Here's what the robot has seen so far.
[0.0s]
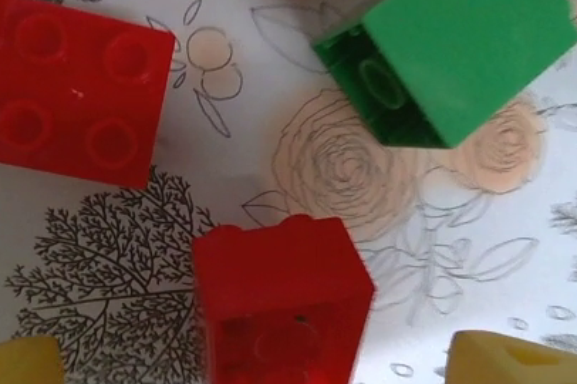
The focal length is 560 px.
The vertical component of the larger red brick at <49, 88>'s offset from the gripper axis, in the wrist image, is 1.5 inches up.
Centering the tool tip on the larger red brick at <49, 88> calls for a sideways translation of 1.5 inches left.
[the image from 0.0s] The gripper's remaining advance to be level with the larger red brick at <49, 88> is 1.1 inches.
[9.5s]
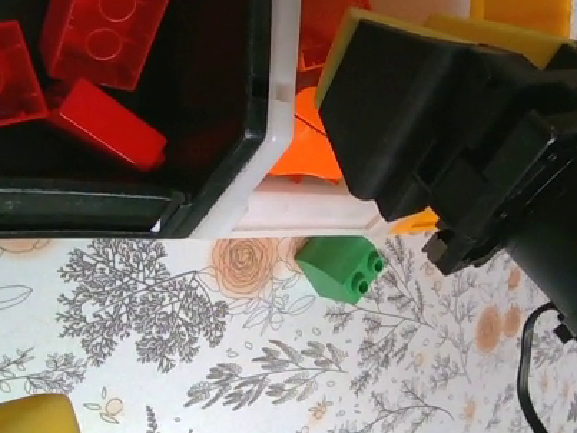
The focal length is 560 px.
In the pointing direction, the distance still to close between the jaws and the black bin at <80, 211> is 3.9 inches.
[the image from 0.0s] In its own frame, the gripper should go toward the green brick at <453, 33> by 1.5 inches right and 1.8 inches up.
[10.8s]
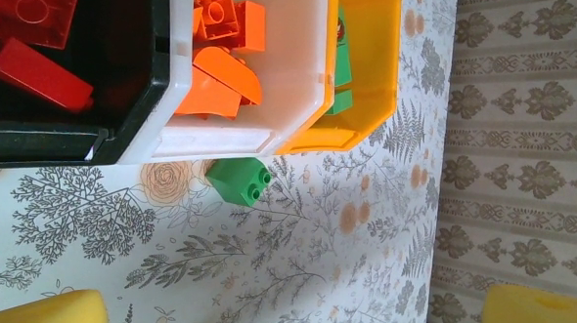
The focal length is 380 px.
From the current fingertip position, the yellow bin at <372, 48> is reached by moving 3.0 inches right, 0.6 inches up and 11.7 inches forward.
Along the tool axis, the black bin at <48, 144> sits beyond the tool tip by 3.3 inches.
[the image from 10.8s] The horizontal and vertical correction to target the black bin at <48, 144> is 4.2 inches left and 0.3 inches up.
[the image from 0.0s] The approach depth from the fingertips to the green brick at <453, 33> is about 1.5 inches.
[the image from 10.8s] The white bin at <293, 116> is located 7.2 inches from the end effector's fingertips.
